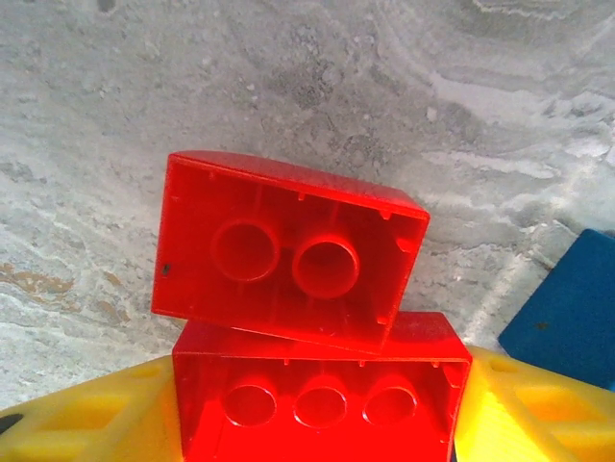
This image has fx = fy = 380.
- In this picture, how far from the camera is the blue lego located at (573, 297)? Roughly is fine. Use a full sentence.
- The depth of the blue lego located at (573, 297) is 4 inches.
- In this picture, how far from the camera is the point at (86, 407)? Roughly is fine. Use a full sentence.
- The depth of the point at (86, 407) is 3 inches.
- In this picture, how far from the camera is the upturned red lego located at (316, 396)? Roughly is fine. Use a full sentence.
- The depth of the upturned red lego located at (316, 396) is 3 inches.
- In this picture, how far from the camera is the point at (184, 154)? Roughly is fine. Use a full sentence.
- The depth of the point at (184, 154) is 3 inches.
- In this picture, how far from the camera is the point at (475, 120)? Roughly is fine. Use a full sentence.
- The depth of the point at (475, 120) is 3 inches.
